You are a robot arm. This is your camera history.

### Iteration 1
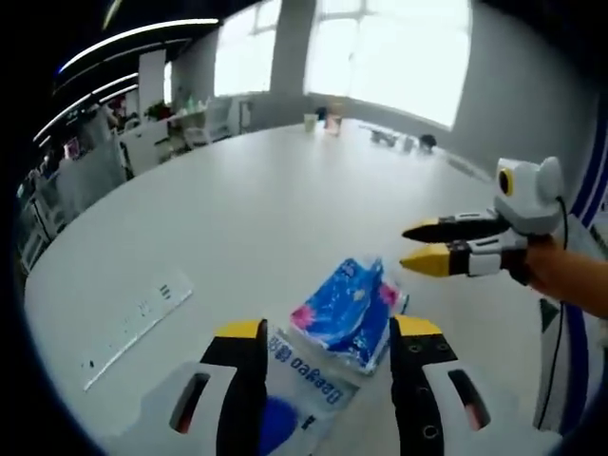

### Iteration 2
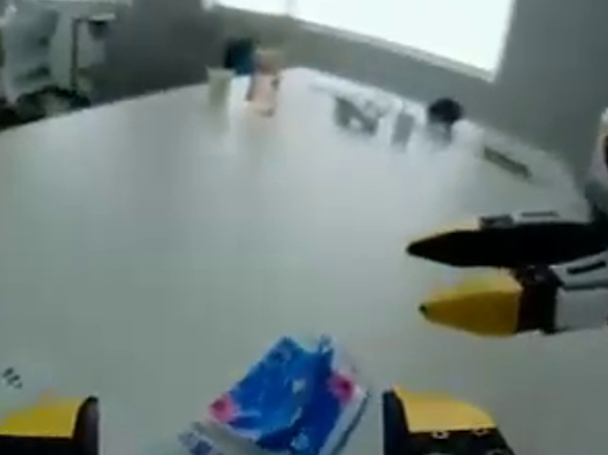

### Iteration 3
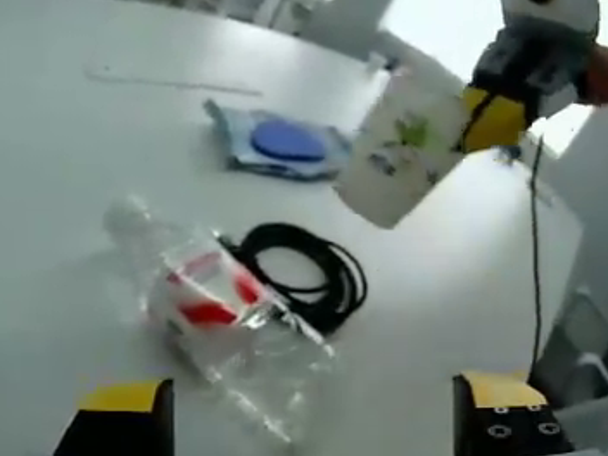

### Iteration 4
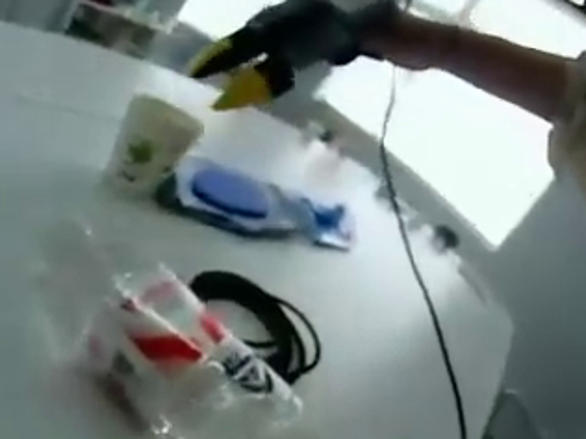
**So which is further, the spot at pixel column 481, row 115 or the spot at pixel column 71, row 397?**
the spot at pixel column 481, row 115

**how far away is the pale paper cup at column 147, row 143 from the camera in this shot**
about 31.7 centimeters

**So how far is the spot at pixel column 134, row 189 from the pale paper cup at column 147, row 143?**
about 4.8 centimeters

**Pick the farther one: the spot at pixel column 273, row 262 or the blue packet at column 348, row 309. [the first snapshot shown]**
the spot at pixel column 273, row 262

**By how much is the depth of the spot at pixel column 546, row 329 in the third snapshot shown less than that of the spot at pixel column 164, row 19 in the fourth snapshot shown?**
267.7 centimeters

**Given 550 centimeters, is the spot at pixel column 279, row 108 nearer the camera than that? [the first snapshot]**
yep

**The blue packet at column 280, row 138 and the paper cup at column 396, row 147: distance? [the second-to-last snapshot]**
about 26.9 centimeters

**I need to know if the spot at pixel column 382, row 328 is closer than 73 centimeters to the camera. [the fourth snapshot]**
yep

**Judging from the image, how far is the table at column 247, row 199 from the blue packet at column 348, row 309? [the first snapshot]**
about 30.1 centimeters

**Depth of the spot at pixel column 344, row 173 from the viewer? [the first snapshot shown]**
about 54.5 centimeters

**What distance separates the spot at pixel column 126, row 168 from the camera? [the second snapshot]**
about 70.9 centimeters

